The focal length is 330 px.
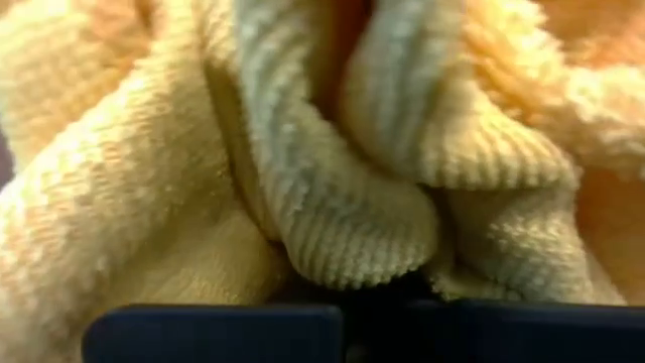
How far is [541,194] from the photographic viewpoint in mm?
67

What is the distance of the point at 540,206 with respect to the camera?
0.068 m

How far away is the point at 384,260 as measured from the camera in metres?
0.070

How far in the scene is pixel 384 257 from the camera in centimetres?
7.0

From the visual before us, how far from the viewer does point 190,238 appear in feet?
0.249

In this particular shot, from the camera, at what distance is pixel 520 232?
0.068 m

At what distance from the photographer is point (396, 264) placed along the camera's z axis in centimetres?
7.0

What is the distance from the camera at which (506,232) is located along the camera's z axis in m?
0.069
